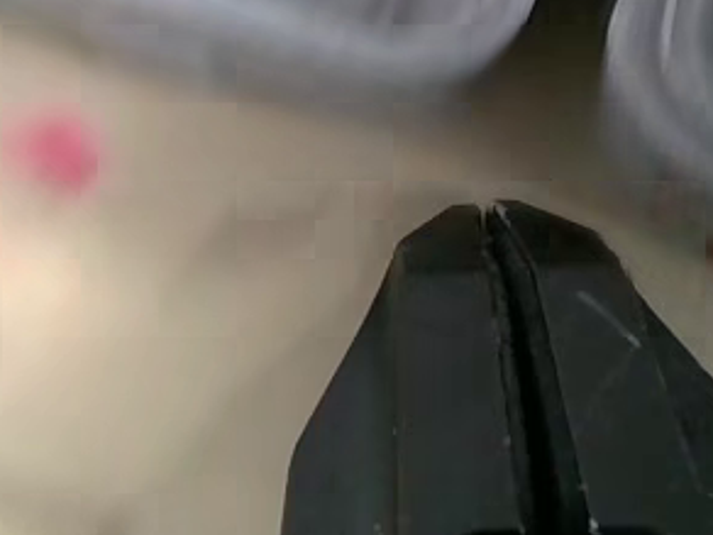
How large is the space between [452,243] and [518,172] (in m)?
0.024

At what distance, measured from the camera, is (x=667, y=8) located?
0.090 metres

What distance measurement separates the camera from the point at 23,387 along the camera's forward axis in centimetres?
10.0

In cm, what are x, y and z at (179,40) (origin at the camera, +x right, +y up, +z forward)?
(-1.9, 2.5, 10.4)

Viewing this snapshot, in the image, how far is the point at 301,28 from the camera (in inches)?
3.74

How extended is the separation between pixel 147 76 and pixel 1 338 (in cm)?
3.3

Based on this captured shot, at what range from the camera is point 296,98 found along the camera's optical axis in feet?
0.347

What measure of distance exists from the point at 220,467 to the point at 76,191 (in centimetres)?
3.3

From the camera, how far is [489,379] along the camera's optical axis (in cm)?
6.8

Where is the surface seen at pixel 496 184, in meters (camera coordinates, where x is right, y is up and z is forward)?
(0.016, 0.009, 0.107)

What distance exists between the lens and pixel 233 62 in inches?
4.07

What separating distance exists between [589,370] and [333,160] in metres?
0.048

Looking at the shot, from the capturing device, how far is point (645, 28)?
3.53 inches

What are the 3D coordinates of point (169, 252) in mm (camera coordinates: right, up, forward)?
(-20, 2, 104)

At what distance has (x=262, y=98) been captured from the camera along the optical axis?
0.354 ft

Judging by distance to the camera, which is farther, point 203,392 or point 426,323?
point 203,392

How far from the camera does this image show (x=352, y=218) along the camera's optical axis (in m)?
0.106

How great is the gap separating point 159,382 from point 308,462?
0.038 meters

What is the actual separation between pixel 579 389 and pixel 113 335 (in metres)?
0.054

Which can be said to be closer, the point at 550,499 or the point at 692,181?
the point at 550,499
